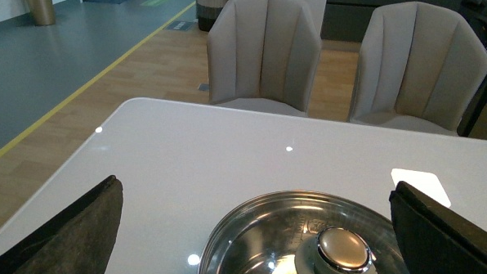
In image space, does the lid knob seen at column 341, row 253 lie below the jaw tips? yes
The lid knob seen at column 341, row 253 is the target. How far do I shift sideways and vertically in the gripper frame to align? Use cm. 9 centimetres right; 15 centimetres down
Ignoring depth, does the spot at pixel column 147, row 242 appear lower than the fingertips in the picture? yes
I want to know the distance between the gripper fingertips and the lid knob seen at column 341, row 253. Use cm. 20 centimetres
